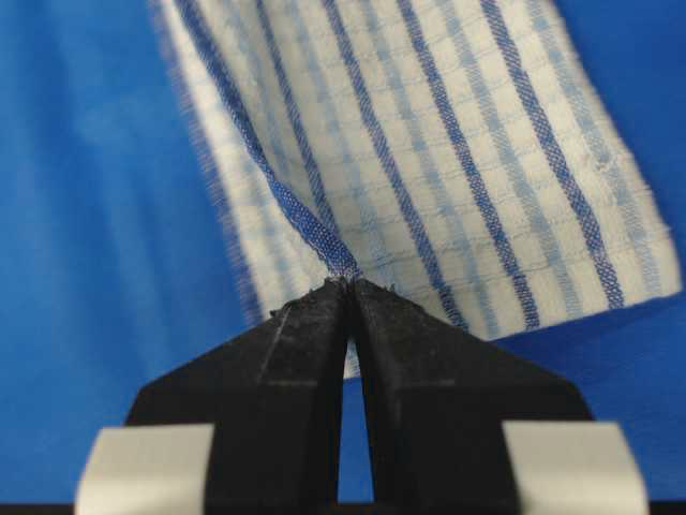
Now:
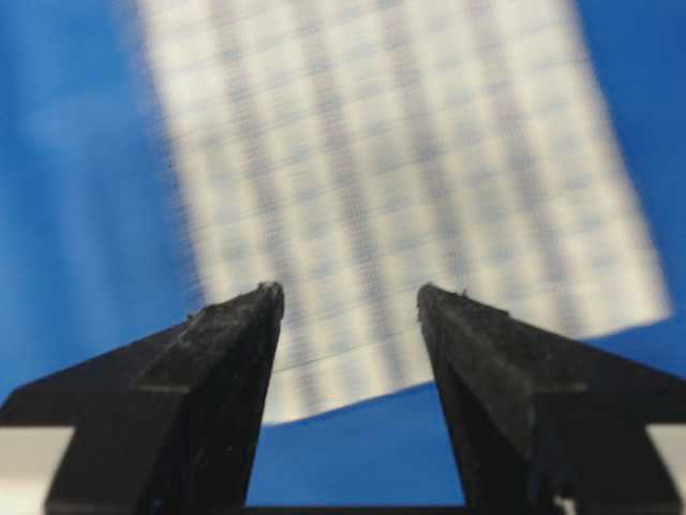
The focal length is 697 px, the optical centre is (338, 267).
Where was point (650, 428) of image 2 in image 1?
on the gripper
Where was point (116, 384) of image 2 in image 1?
on the gripper
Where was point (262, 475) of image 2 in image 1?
hidden
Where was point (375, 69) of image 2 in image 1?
[407, 69]
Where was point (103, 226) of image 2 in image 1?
[152, 210]
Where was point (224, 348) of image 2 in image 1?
on the gripper
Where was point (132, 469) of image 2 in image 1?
on the gripper
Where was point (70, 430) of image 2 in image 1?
on the gripper
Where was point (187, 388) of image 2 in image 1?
on the gripper
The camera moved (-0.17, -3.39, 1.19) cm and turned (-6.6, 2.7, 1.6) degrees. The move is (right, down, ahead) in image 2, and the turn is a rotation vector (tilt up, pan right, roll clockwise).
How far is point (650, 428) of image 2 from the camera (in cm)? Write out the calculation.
In image 1: it moves with the camera, so can't triangulate
Depth by eye ≈ 7.8 cm
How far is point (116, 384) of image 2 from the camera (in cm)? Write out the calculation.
In image 1: it moves with the camera, so can't triangulate
Depth by eye ≈ 8.8 cm
